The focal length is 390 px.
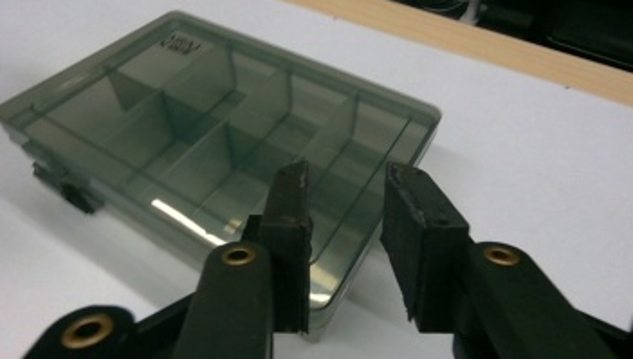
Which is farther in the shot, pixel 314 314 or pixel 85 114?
pixel 85 114

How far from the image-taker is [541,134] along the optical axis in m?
0.27

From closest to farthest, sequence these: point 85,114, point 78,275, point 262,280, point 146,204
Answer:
point 262,280, point 146,204, point 78,275, point 85,114

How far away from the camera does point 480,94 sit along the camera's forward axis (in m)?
0.29

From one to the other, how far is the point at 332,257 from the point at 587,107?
24.5cm

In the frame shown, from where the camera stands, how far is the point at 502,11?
1643 millimetres

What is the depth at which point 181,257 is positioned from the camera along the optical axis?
0.20m

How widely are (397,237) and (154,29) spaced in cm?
24.2

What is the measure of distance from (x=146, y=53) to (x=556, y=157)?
281mm

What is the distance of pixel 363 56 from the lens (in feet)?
1.06

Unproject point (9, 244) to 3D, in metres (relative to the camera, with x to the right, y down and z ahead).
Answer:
(-0.163, 0.034, 0.207)

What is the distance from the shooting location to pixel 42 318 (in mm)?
184

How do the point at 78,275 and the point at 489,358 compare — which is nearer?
the point at 489,358

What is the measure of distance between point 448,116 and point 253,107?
14.0 cm

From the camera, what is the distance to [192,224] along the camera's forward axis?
165 millimetres

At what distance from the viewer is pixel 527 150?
0.851 ft

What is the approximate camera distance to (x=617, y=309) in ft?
0.64

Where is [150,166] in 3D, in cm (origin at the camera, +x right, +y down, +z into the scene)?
(-10.3, -0.8, 24.3)

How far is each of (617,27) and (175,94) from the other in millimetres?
941

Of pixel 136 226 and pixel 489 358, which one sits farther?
pixel 136 226

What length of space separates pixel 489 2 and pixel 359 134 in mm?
1782

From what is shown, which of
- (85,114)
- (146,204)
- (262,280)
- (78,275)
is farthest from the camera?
(85,114)

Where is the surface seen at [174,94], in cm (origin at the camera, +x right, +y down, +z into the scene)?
(-8.6, -5.2, 23.6)
